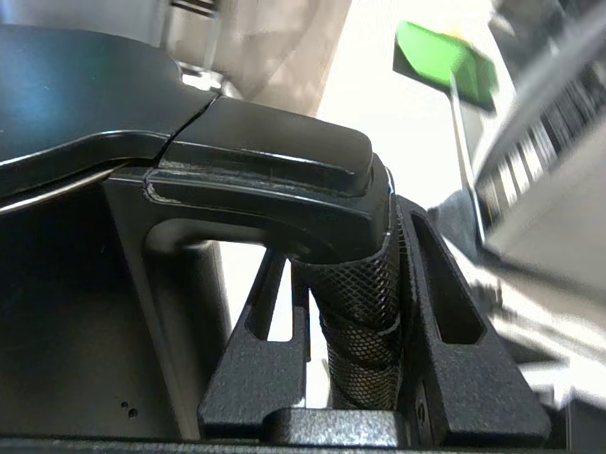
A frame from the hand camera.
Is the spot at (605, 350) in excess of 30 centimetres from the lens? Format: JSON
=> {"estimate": true}
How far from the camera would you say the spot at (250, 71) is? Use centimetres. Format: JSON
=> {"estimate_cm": 155.5}
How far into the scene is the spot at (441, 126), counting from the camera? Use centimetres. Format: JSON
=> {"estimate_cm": 71.9}
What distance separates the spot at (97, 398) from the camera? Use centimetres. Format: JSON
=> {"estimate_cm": 11.1}
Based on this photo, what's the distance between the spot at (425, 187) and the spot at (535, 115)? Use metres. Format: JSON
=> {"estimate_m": 0.172}
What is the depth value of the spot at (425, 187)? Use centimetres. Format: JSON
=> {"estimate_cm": 58.1}
